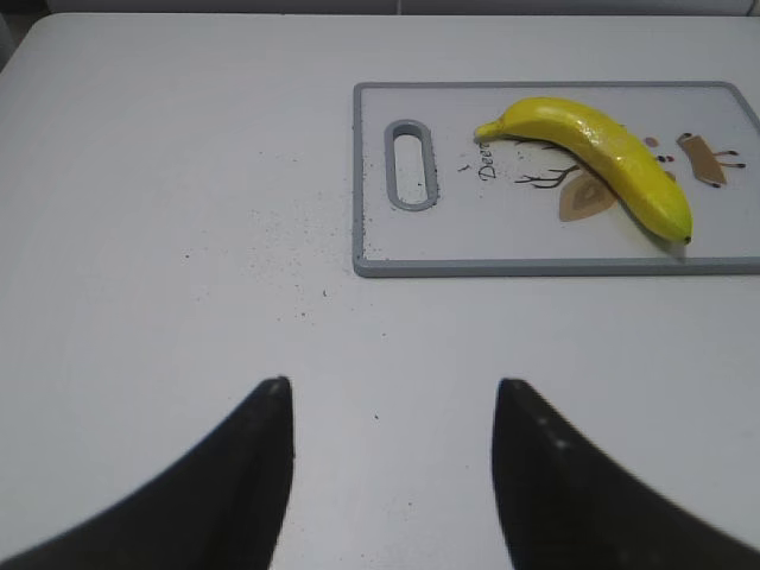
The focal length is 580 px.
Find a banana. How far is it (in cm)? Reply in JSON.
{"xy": [576, 127], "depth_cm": 46.8}
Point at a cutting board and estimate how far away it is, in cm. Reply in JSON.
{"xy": [500, 207], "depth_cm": 45.6}
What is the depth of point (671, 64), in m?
0.576
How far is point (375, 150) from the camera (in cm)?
50.2
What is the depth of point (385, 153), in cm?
50.0
